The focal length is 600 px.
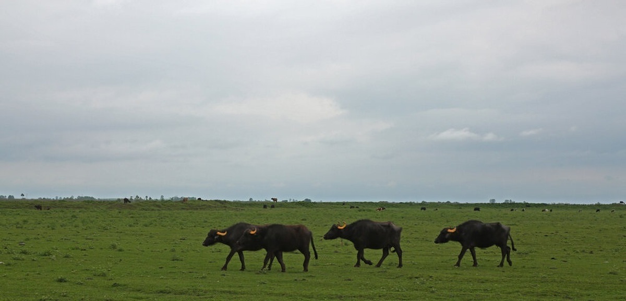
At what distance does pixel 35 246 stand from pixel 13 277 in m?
10.4

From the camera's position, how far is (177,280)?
18.1 metres

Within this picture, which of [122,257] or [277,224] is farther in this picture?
[122,257]

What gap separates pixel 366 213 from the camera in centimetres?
7831

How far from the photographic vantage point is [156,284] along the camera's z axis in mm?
17141

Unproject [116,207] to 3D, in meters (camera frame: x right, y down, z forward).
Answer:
(-23.96, 6.98, 72.88)

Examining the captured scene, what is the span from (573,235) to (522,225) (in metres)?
12.5

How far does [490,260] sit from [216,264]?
11210 mm

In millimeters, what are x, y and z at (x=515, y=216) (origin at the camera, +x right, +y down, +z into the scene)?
(23650, 7690, 70062)

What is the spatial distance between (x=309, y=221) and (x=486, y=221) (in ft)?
62.4

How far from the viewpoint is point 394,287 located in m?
16.7

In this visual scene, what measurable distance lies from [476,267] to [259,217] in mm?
43195

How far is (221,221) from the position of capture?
5222 centimetres

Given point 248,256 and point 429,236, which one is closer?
point 248,256

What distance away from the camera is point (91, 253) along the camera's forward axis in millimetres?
25719

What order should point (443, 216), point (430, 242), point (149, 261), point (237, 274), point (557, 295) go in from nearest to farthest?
point (557, 295), point (237, 274), point (149, 261), point (430, 242), point (443, 216)

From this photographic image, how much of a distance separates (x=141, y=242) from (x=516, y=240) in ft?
70.7

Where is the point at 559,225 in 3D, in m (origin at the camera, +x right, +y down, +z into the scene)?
(21.11, 6.39, 51.28)

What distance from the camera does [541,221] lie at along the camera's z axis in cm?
5791

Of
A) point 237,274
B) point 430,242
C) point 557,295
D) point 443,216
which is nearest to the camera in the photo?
point 557,295

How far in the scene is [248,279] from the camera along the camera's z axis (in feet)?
59.8

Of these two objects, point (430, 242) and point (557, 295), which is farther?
point (430, 242)

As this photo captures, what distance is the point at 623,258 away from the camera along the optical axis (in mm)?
25750
